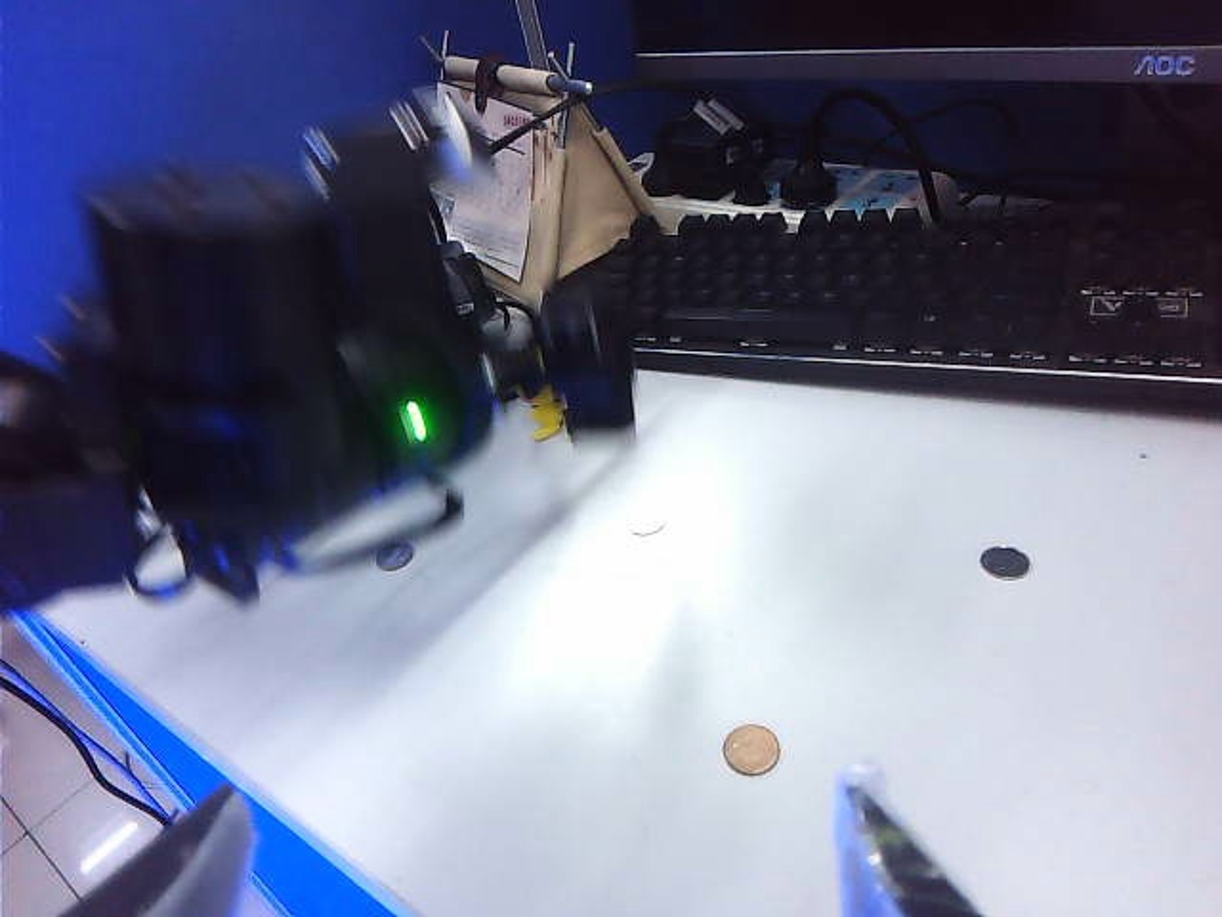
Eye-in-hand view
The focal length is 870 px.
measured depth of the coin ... 13 in
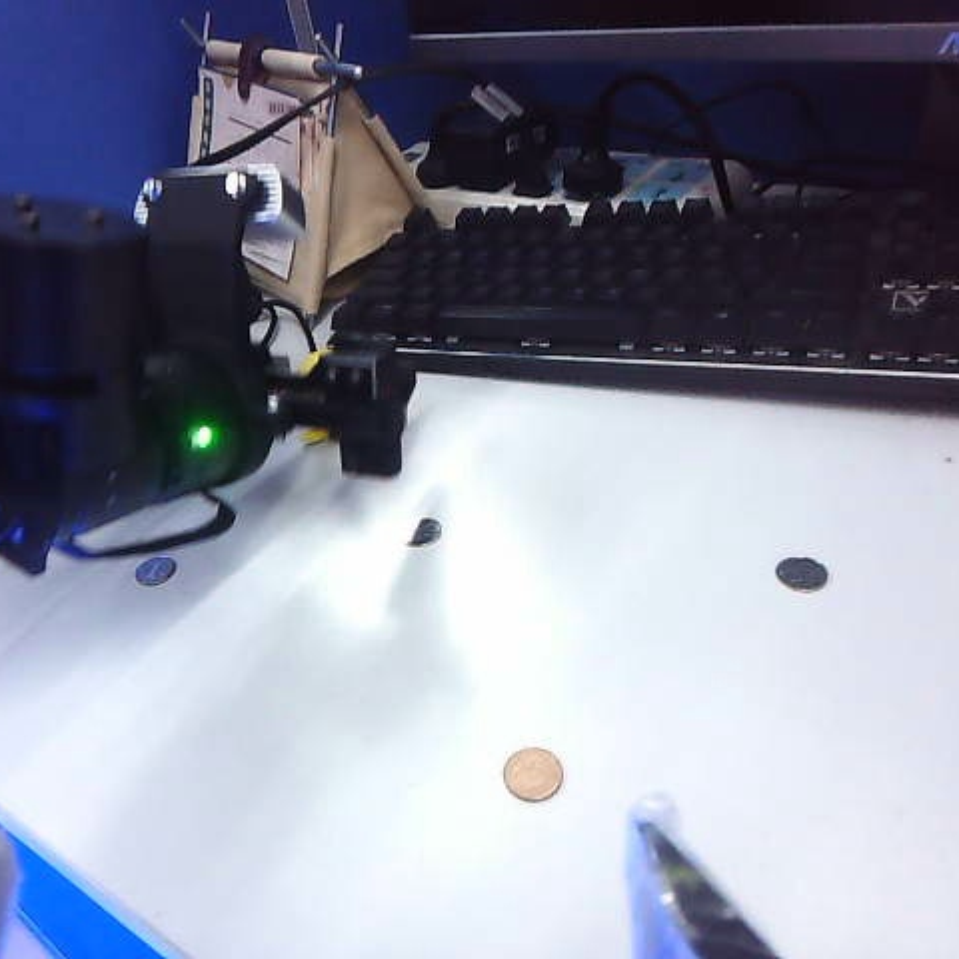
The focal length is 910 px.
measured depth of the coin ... 12 in
